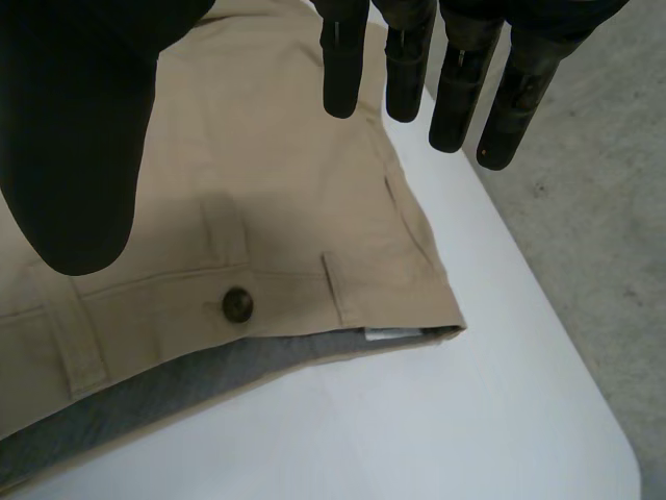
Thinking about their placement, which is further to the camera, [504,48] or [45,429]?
[504,48]

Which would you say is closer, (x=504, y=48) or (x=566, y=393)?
(x=566, y=393)

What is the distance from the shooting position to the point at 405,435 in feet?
0.930

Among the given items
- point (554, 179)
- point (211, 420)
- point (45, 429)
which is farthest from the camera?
point (554, 179)

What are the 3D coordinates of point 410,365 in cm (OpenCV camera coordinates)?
(6.4, 9.3, 32.2)

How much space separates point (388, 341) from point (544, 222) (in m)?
0.471

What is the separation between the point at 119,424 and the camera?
0.566 feet

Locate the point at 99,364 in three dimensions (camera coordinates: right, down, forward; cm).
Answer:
(-10.0, 5.1, 17.6)

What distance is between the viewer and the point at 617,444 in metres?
0.588

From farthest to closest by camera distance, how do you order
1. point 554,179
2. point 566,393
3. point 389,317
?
1. point 554,179
2. point 566,393
3. point 389,317

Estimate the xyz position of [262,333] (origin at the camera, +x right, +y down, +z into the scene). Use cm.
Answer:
(-3.9, 5.1, 24.2)

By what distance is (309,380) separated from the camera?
0.250 m

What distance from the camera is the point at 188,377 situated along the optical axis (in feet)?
0.656

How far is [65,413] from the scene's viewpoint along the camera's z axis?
0.162m

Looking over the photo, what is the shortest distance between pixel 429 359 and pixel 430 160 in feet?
1.134

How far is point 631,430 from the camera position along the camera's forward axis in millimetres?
624

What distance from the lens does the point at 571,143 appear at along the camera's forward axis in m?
0.623

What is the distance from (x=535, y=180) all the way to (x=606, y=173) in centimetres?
9.7

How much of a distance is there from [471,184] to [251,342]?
544mm

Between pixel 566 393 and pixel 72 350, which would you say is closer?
pixel 72 350

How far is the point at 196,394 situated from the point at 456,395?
23.3 centimetres

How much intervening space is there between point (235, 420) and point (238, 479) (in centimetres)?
2.7

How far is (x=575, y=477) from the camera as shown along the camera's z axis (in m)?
0.440
